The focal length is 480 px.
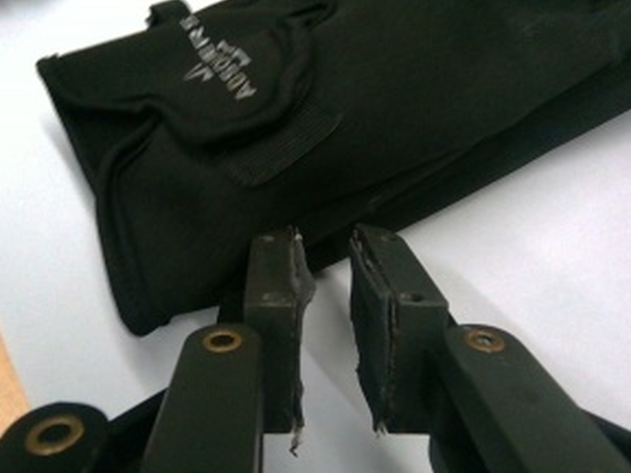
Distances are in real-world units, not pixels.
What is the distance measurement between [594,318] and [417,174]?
5.6cm

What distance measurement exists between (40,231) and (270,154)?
0.08 metres

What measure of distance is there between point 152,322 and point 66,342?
0.129 ft

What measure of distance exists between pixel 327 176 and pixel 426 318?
1.80 inches

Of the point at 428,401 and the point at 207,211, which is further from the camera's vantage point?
the point at 207,211

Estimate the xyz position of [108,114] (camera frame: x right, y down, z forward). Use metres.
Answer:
(-0.054, -0.032, 0.121)

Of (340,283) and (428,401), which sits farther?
(340,283)

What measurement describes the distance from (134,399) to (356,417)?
0.05m

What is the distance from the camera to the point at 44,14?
181 mm

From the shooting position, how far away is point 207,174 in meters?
0.11

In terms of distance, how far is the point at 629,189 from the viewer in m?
0.13

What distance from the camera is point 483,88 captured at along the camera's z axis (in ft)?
0.36

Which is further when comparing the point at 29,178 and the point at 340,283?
the point at 29,178

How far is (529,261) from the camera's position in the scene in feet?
0.41

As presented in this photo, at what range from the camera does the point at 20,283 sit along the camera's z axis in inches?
5.20

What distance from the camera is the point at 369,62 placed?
113 millimetres

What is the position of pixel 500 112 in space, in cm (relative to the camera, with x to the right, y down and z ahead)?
(4.2, -2.8, 11.2)

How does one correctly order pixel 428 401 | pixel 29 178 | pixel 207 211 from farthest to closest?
1. pixel 29 178
2. pixel 207 211
3. pixel 428 401

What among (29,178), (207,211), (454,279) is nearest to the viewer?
(207,211)

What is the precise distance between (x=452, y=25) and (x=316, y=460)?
0.11 metres

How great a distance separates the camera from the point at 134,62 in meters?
0.12

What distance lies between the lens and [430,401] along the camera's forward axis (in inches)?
2.86

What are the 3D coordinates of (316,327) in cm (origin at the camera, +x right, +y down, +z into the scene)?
(0.0, 2.2, 11.4)
